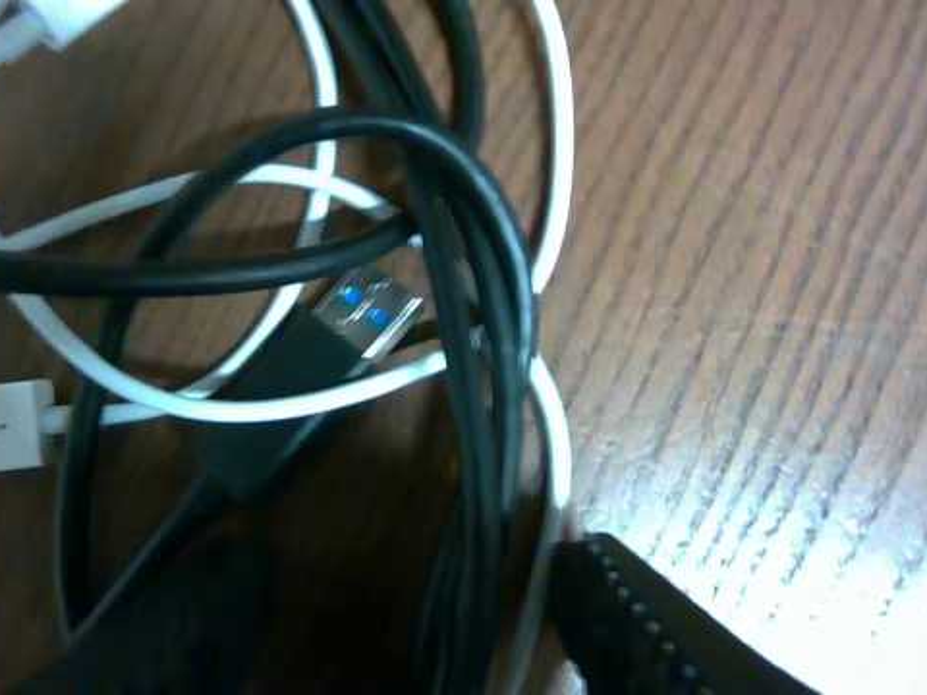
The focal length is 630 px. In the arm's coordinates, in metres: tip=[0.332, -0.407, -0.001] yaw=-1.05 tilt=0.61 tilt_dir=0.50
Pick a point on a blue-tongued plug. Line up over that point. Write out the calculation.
Blue-tongued plug: at (367, 307)
Where the gripper would land: (405, 565)
Error right in the image ~ -0.007 m
Error up in the image ~ 0.040 m
Image right, in the arm's axes = (cos(yaw), sin(yaw)) = (cos(-1.05), sin(-1.05)) = (0.498, -0.867)
Image up, in the arm's axes = (-sin(yaw), cos(yaw)) = (0.867, 0.498)
Move = error right * image right + error up * image up = -0.007 * (0.498, -0.867) + 0.040 * (0.867, 0.498) = (0.031, 0.026) m
Target = tip + move = (0.332, -0.407) + (0.031, 0.026) = (0.363, -0.381) m
Length of the move = sqrt(0.031**2 + 0.026**2) = 0.040 m
Lined up already (within 0.02 m)? 0.040 >= 0.02, so no
